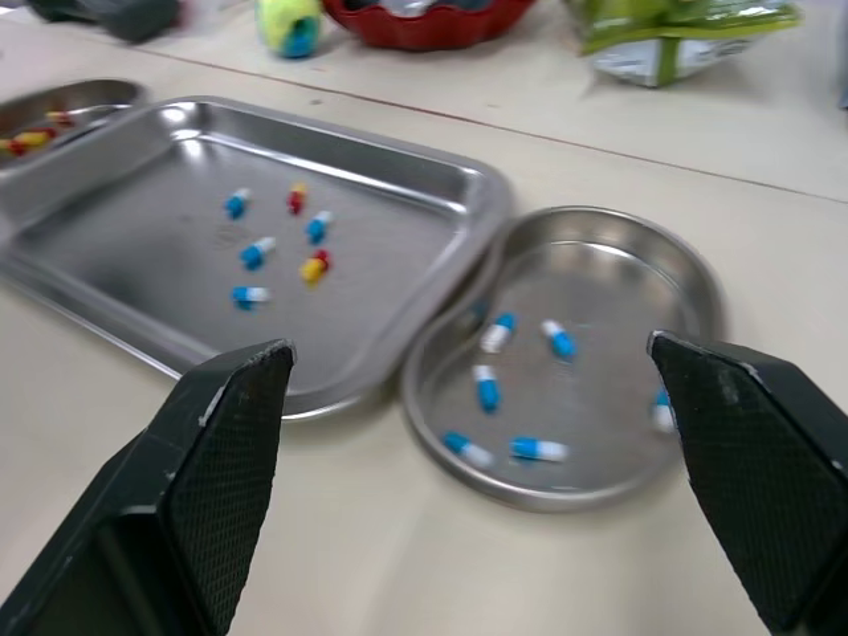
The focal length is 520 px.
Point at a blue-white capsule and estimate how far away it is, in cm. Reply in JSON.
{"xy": [457, 443], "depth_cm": 20.2}
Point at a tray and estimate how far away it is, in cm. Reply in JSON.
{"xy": [596, 270], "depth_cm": 27.2}
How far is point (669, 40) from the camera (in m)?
0.390
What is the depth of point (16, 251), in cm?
31.2
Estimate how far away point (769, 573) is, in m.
0.069
